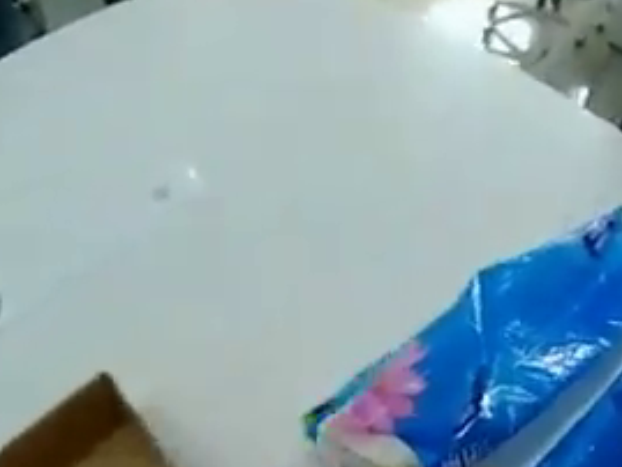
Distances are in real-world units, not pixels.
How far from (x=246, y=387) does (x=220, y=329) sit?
0.172 feet

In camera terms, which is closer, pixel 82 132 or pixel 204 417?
pixel 204 417

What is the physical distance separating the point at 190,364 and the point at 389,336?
0.150 meters

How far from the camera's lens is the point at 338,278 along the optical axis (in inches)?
15.33

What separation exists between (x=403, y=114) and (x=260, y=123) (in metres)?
0.160

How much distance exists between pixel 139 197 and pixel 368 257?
236mm

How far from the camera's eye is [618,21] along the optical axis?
6.975 ft

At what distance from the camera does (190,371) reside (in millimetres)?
344

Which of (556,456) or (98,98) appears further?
(98,98)

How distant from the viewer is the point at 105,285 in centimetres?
39.9

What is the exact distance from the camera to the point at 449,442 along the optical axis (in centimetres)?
10.2

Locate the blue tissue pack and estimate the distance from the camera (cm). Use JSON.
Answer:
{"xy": [502, 357], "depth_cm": 11.6}

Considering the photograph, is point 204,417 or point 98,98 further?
point 98,98

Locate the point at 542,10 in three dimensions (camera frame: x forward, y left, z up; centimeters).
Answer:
(224.2, -118.3, 124.7)

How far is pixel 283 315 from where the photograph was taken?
371 millimetres

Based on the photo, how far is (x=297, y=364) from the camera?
1.124 feet

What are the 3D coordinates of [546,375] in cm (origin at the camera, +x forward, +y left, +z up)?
(11.0, -5.9, -3.7)

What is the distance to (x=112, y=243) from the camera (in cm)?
42.9
